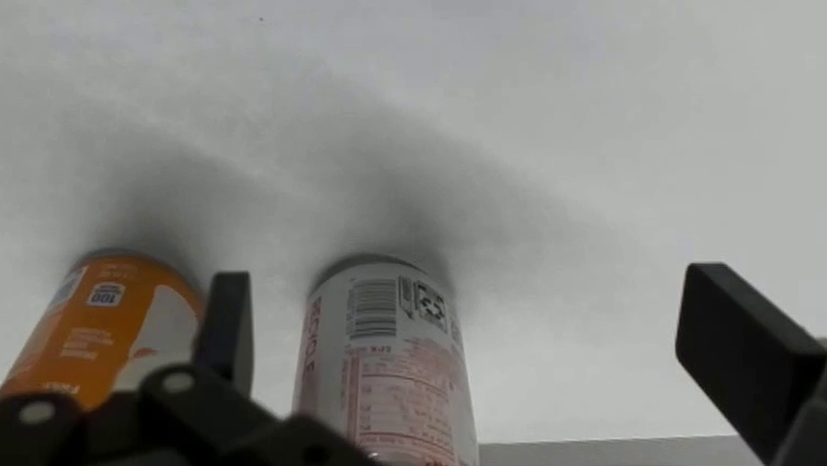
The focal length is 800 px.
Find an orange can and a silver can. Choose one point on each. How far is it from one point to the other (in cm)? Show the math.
Orange can: pixel (107, 322), depth ≈ 24.9 cm
Silver can: pixel (380, 361), depth ≈ 23.3 cm
Difference in the image plane ≈ 8.4 cm
Depth difference = 24.9 - 23.3 = 1.6 cm
Distance = √(difference in the image plane² + depth difference²) = √(8.4² + 1.6²) = 8.6 cm
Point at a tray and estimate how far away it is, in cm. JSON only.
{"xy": [593, 45], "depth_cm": 24.3}
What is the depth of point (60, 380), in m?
0.224
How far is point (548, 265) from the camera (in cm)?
28.0
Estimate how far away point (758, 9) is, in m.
0.235
